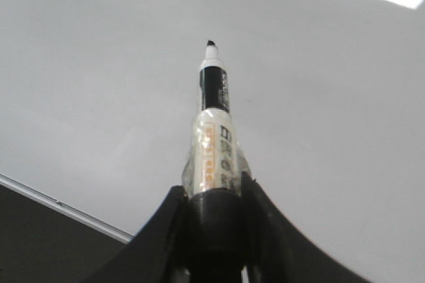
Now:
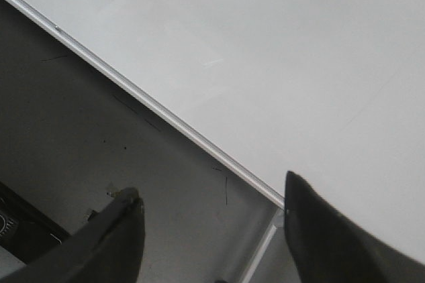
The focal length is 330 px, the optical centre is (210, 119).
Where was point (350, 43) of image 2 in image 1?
[323, 152]
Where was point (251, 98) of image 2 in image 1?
hidden
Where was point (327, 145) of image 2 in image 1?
[346, 255]
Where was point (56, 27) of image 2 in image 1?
[57, 201]
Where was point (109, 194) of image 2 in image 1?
out of view
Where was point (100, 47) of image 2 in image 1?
[99, 209]
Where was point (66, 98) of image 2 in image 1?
[89, 249]
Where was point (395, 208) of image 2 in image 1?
out of view
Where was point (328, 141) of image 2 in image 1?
[345, 250]
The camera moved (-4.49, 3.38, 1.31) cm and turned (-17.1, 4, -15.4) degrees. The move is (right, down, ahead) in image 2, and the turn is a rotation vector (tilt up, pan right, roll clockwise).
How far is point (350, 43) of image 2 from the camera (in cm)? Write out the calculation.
In image 1: (323, 152)
Lens distortion: small
Without the rotation = (323, 152) rotated by (17.1, -4, 15.4) degrees = (299, 80)
Parallax in x = 299 - 350 = -51 px
Pixels from centre = 299 - 210 = 89 px
Depth = (focal length * move right - pixels from centre * move ahead) / parallax = (330 * (-4.49) - 89 * 1.31) / (-51) = (-1481.7 - 116.59) / (-51) = -1598.29 / (-51) = 31.3 cm
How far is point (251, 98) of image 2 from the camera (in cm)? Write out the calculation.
In image 1: hidden, so can't triangulate
Estimated depth: about 39.3 cm
